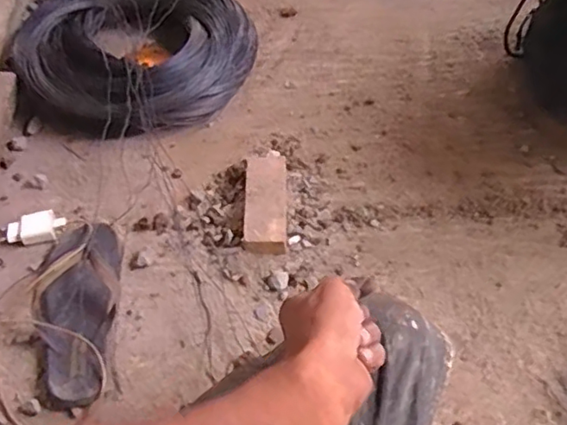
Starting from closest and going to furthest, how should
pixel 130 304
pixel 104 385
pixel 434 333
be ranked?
pixel 434 333, pixel 104 385, pixel 130 304

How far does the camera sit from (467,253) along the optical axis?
0.765m

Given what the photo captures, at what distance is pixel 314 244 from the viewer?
77.0 cm

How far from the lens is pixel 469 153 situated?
2.770 feet

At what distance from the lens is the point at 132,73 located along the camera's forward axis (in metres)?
0.832

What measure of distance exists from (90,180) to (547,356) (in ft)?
2.038

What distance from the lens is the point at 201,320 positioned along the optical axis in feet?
2.330

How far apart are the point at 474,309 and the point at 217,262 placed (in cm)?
32.2

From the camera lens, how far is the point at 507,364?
686 millimetres

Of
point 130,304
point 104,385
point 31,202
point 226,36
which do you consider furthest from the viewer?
point 226,36

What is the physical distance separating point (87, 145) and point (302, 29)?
0.411 metres

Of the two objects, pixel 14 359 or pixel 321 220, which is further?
pixel 321 220

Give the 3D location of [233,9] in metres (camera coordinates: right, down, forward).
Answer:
(-0.080, -0.324, 0.934)

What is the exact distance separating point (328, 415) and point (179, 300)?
1.334 feet

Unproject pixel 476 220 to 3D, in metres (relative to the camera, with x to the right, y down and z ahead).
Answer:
(0.258, 0.011, 0.793)

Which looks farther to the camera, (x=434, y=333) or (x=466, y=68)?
(x=466, y=68)

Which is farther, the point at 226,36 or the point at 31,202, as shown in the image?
the point at 226,36

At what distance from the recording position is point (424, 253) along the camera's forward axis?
0.767 metres

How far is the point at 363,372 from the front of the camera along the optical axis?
1.227 feet

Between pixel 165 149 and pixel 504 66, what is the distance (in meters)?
0.540

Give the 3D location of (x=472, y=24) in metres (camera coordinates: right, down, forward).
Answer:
(0.317, -0.316, 0.991)

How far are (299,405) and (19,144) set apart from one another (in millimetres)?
676

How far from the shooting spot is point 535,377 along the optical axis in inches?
26.66
